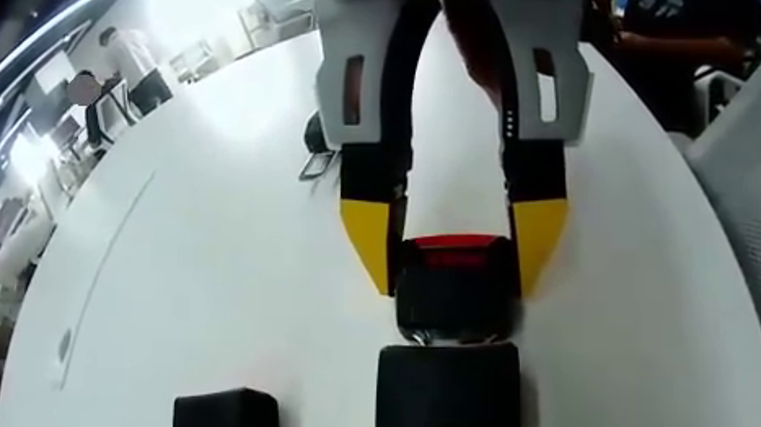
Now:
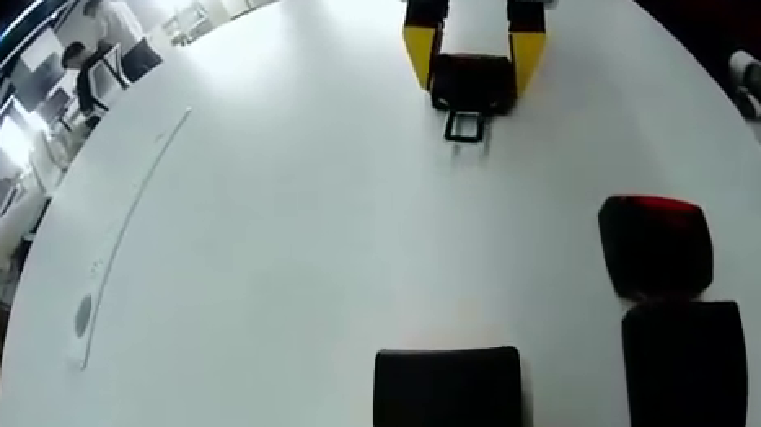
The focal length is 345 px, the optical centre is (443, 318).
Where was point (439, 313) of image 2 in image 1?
[251, 350]
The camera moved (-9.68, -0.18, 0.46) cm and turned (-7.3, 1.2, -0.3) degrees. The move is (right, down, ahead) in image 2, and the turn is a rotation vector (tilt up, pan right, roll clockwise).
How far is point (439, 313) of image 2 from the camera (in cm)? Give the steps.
Match in image 1: (251, 350)
Lens distortion: too large to triangulate
Depth by eye ≈ 14.6 cm
